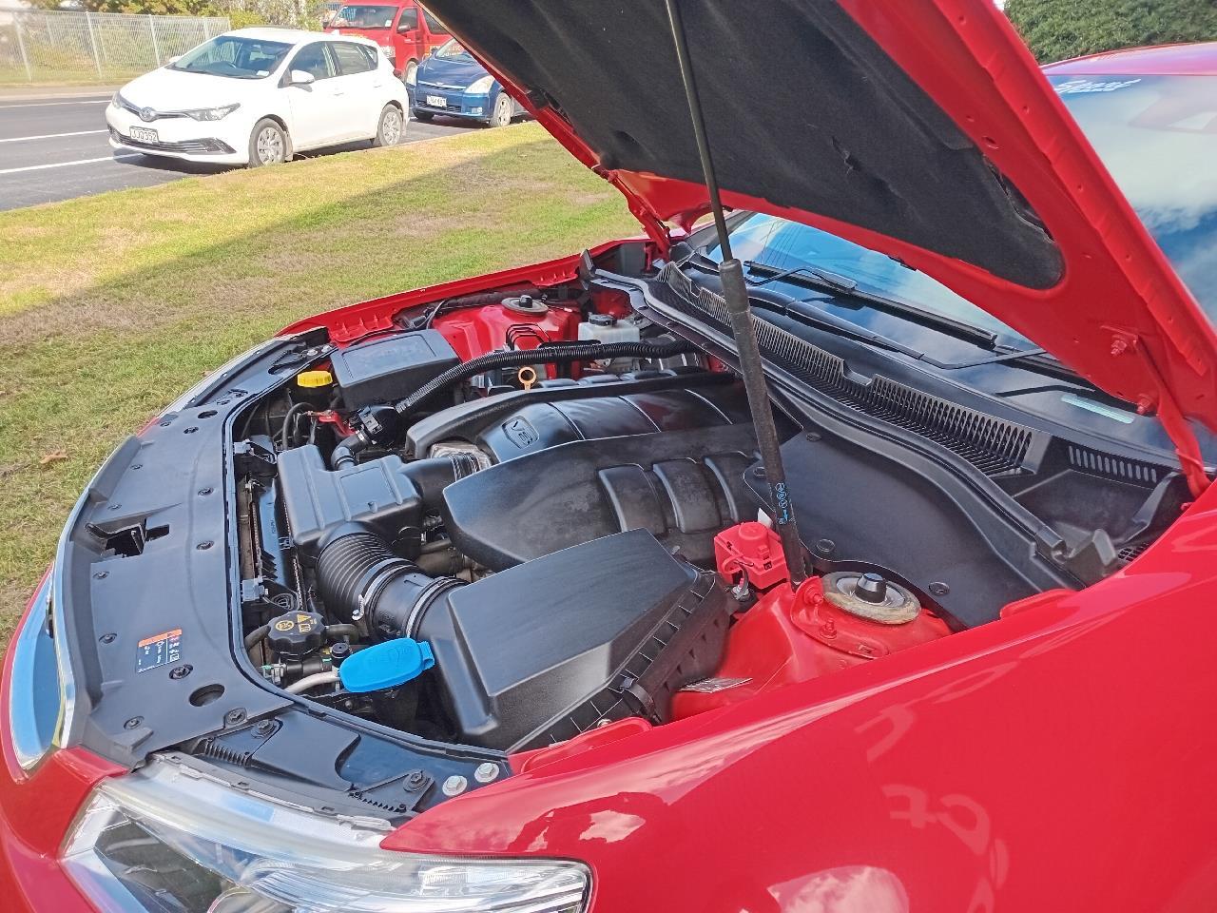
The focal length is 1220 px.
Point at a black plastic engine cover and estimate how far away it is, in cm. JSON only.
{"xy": [607, 495], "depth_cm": 152.1}
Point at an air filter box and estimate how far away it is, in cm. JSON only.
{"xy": [574, 642], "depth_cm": 124.4}
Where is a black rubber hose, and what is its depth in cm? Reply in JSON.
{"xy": [543, 359], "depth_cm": 194.2}
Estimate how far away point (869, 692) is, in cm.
102.1
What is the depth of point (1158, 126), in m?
1.524
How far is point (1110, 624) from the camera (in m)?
1.056
